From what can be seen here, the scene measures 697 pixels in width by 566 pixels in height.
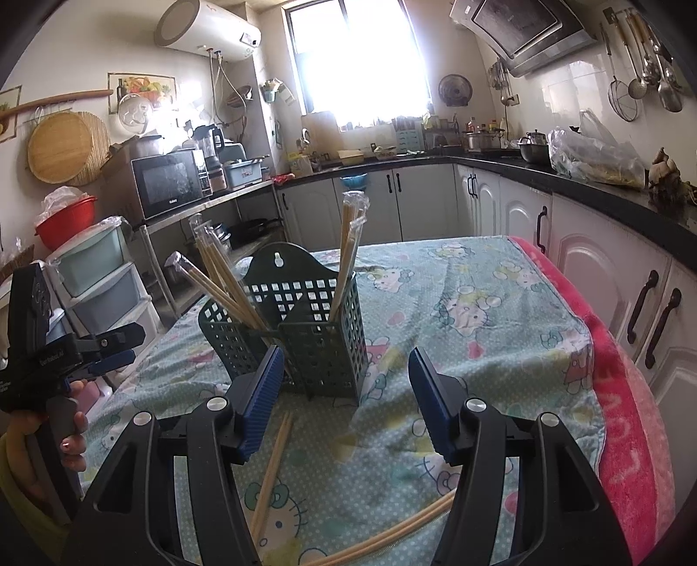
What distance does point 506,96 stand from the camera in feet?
4.332

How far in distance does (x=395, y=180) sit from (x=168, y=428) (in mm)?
1787

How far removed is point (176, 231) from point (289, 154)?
4.155 ft

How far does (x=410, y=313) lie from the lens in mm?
396

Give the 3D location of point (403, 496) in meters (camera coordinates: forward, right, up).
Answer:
(0.165, 0.047, -0.172)

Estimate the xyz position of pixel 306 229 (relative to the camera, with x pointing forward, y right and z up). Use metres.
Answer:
(1.936, -0.296, 0.420)

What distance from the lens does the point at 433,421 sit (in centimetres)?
8.1

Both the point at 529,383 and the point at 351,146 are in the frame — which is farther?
the point at 351,146

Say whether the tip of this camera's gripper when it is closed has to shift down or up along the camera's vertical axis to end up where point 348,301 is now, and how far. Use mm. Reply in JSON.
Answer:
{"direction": "up", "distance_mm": 23}

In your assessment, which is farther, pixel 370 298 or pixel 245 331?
pixel 370 298

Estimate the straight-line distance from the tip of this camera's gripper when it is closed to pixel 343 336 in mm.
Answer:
99

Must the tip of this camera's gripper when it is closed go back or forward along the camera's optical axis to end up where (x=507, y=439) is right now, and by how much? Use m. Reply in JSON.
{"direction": "back", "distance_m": 0.068}

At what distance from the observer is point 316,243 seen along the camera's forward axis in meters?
1.981

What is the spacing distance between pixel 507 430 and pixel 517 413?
201mm

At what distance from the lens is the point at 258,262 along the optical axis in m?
0.305

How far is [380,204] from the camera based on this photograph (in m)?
1.746

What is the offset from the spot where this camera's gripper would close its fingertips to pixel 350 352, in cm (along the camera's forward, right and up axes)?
(11.7, 0.3, -2.5)

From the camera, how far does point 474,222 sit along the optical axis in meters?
1.321

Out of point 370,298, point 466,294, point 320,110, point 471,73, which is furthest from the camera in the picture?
point 320,110

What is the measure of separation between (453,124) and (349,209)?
6.947 feet

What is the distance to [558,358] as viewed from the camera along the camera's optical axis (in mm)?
220

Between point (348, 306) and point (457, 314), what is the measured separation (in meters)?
0.203

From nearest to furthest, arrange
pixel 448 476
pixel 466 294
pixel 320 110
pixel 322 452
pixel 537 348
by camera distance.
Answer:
1. pixel 448 476
2. pixel 322 452
3. pixel 537 348
4. pixel 466 294
5. pixel 320 110

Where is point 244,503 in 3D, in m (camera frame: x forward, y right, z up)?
(0.171, -0.093, -0.199)

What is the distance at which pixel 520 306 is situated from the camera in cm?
34.4

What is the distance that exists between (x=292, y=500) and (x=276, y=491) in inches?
0.71

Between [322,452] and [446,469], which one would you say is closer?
[446,469]
